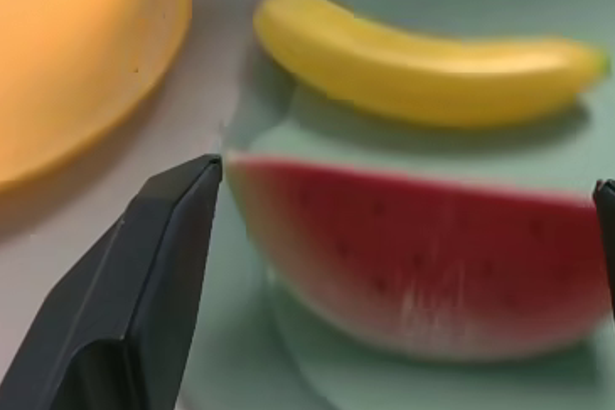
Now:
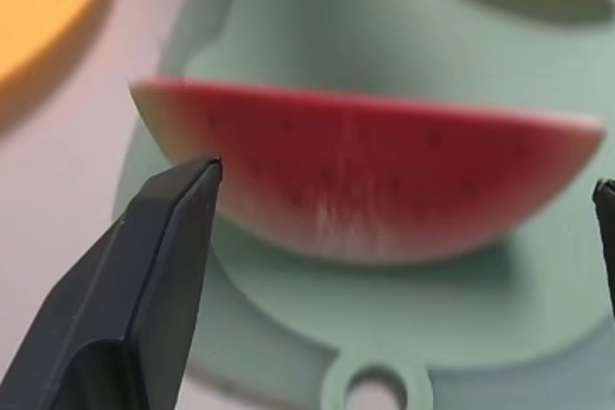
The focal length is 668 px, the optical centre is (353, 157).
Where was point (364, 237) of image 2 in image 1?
[449, 328]
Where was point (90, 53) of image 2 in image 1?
[150, 132]
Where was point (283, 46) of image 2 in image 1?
[346, 132]
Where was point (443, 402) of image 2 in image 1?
out of view
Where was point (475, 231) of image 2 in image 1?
[567, 326]
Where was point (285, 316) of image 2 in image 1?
out of view
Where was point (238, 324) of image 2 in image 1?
out of view
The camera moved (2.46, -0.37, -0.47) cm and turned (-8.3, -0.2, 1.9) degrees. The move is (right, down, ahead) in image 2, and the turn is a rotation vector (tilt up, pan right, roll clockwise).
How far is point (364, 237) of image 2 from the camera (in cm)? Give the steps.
Match in image 1: (449, 328)
Lens distortion: small
Corrected for the turn = (449, 328) rotated by (8.3, 0.2, -1.9) degrees = (453, 225)
Parallax in x = 453 − 364 = 89 px
Pixels from centre = 453 − 353 = 100 px
Depth = (focal length × move right − pixels from centre × move ahead) / parallax = (668 × 2.46 − 100 × (-0.47)) / 89 = (1643.28 − (-47)) / 89 = 1690.28 / 89 = 19.0 cm
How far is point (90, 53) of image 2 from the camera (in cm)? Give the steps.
Match in image 1: (150, 132)
Lens distortion: small
Corrected for the turn = (150, 132) rotated by (8.3, 0.2, -1.9) degrees = (147, 41)
Parallax in x = 147 − 90 = 57 px
Pixels from centre = 147 − 353 = -206 px
Depth = (focal length × move right − pixels from centre × move ahead) / parallax = (668 × 2.46 − (-206) × (-0.47)) / 57 = (1643.28 − 96.82) / 57 = 1546.46 / 57 = 27.1 cm
